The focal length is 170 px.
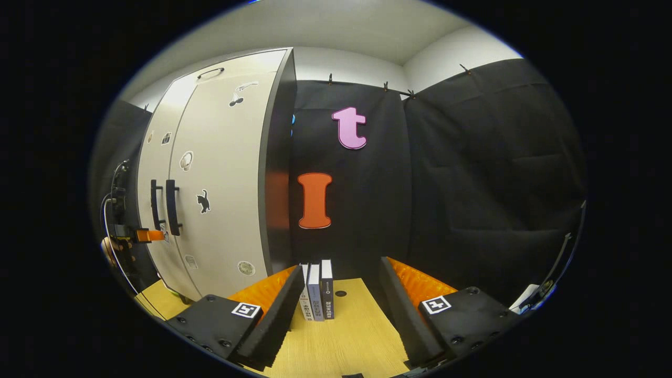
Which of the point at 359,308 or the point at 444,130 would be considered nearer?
the point at 359,308

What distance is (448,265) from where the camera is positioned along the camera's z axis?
68.7 centimetres

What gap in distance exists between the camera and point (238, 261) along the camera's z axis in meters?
0.351

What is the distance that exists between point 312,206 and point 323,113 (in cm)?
62.6

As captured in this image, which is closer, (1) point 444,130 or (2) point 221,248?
(2) point 221,248

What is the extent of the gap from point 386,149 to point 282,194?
2.325 feet

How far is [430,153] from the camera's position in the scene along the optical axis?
863mm

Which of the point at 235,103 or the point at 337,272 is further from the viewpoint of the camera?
the point at 337,272

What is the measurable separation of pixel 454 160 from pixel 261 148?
0.896 m

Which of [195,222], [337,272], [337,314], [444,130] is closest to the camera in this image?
[195,222]

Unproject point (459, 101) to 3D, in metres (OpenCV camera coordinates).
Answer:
(0.715, -0.603, 0.627)

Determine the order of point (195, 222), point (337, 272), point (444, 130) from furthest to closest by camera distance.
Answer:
point (337, 272) > point (444, 130) > point (195, 222)

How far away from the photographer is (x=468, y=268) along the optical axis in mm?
577

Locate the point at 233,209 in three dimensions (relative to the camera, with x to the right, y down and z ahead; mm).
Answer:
(-246, 43, 345)

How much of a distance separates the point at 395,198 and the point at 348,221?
0.326 m

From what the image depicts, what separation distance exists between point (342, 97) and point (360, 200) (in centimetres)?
76.7

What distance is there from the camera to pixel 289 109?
1.894 ft

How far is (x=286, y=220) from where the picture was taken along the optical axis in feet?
2.183

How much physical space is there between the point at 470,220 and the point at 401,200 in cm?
44.4

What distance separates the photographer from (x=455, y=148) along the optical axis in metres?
0.709

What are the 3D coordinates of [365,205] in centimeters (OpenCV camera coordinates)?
(16.9, 7.7, 94.8)

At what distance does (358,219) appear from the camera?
3.098ft

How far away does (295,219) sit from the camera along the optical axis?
0.883 metres
